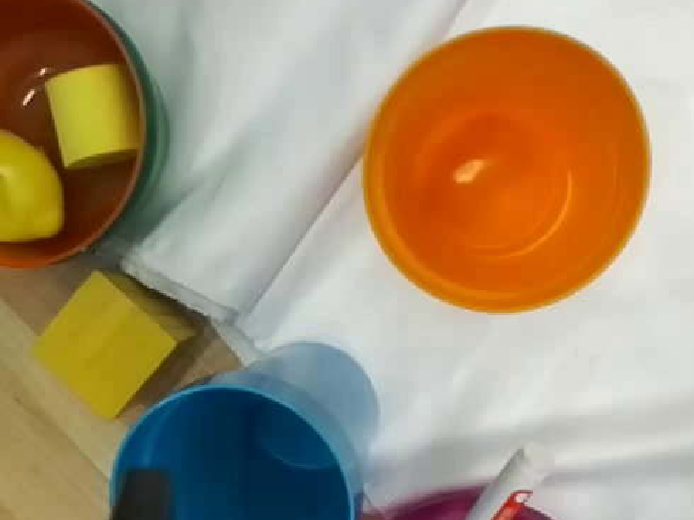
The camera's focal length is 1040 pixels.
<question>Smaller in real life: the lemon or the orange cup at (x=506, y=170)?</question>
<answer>lemon</answer>
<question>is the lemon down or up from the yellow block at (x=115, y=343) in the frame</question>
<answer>up</answer>
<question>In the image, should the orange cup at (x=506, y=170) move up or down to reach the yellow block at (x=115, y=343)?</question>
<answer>down</answer>
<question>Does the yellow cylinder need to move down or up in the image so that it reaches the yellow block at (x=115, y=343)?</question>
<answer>down</answer>
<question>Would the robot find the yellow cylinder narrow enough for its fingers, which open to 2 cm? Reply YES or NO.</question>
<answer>NO</answer>
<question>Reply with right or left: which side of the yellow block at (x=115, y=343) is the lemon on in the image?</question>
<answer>left</answer>
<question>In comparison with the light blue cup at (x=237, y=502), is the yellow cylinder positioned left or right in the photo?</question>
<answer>left</answer>
